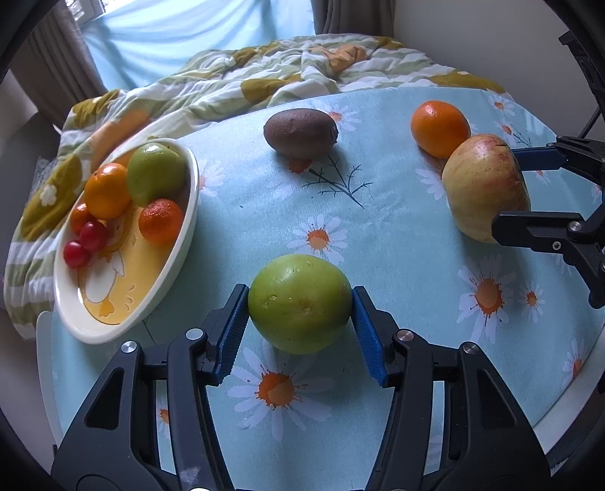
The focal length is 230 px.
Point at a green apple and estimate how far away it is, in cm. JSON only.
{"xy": [301, 297], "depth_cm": 9.3}
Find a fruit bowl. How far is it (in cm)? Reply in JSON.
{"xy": [114, 285], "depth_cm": 14.9}
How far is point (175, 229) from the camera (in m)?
0.145
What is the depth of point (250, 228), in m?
0.167
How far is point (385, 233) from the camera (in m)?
0.152
